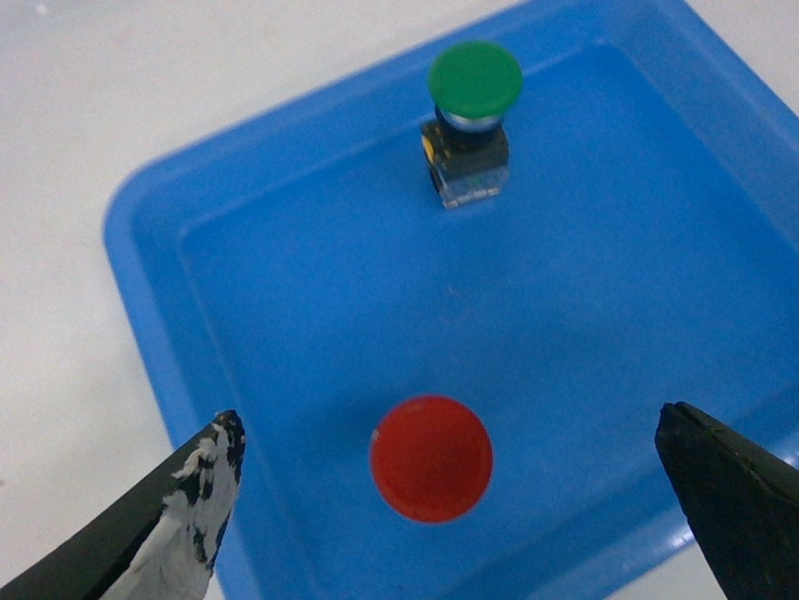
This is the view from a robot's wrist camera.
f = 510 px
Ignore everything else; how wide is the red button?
38 millimetres
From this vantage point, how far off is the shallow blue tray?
260 millimetres
